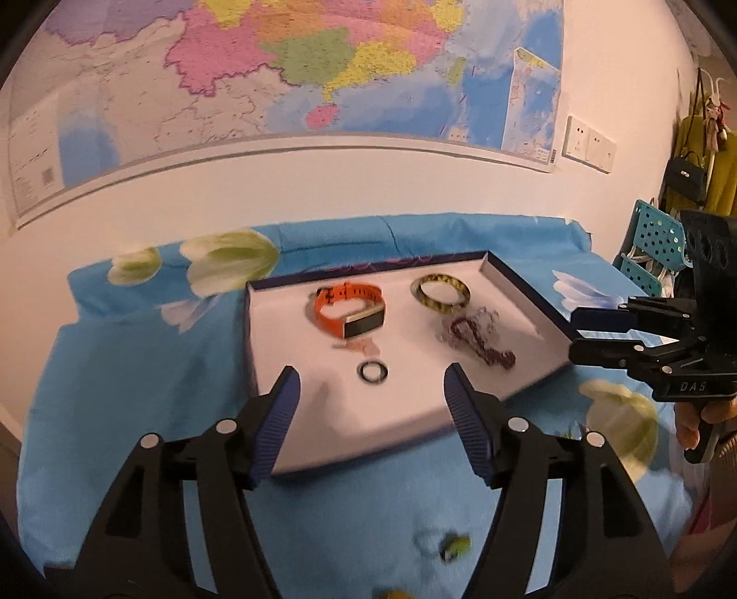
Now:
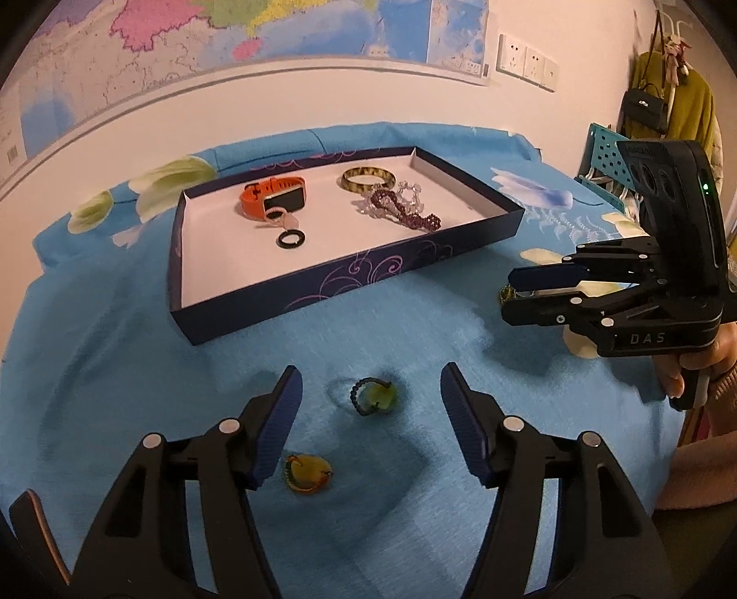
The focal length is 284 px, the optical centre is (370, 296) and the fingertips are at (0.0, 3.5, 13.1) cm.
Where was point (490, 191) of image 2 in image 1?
[556, 315]
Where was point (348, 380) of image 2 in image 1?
[432, 531]
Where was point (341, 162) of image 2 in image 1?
[416, 267]
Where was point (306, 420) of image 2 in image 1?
[395, 564]
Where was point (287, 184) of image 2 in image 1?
[363, 293]
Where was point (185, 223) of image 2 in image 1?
[251, 324]
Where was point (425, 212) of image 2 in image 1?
[500, 344]
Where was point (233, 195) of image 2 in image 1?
[302, 293]
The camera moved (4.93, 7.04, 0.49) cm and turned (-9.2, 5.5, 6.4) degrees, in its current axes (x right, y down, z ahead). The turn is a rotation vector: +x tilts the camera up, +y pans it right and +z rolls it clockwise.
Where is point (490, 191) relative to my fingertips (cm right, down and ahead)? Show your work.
Same point in image 1: (556, 315)
Lens distortion: too large to triangulate
Estimated depth: about 26.5 cm
Right of the camera: about 12.6 cm
Down from the camera: about -11.1 cm
Offset = (right, down, depth) - fingertips = (12.6, -11.1, 26.5) - (0.0, 3.5, 13.1) = (12.6, -14.6, 13.4) cm
Between the fingers? no
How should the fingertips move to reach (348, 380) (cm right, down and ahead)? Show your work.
Same point in image 1: (432, 531)
Lens distortion: too large to triangulate
Estimated depth: about 14.4 cm
Right of the camera: about -1.2 cm
Down from the camera: about 4.4 cm
Offset = (right, down, depth) - fingertips = (-1.2, 4.4, 14.4) - (0.0, 3.5, 13.1) = (-1.2, 0.9, 1.3) cm
Between the fingers? maybe
